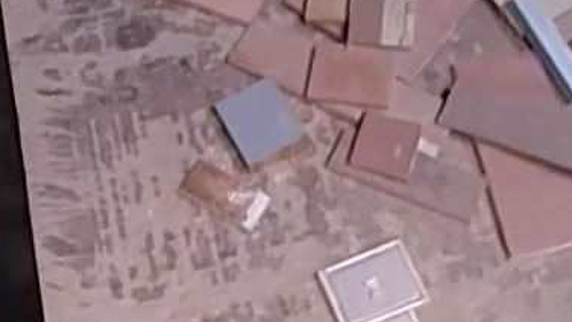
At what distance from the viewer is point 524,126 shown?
0.679 metres

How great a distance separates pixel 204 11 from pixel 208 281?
237mm

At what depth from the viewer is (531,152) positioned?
0.671m

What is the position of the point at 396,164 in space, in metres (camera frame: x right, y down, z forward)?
(0.085, 0.003, 0.662)

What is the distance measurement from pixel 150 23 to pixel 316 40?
142mm

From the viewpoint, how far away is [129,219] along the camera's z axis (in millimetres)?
652

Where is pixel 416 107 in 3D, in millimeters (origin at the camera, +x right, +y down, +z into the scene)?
(104, -43, 682)

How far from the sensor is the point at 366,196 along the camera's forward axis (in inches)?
26.04

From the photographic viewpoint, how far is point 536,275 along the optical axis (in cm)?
64.2

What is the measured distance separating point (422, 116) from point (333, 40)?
0.321 feet

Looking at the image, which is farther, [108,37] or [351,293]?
[108,37]

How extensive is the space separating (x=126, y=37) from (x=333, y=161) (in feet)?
0.678

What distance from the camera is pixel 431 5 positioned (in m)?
0.713

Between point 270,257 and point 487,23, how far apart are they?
274mm

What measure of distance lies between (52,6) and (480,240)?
1.322ft

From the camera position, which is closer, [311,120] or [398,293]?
[398,293]

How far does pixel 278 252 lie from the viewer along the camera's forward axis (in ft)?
2.120

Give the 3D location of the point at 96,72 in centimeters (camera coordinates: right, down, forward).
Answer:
(-15.8, -7.4, 70.5)

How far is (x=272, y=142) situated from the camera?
66.7 centimetres

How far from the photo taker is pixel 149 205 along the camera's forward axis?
0.658 meters

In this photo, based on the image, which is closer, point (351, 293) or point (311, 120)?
point (351, 293)
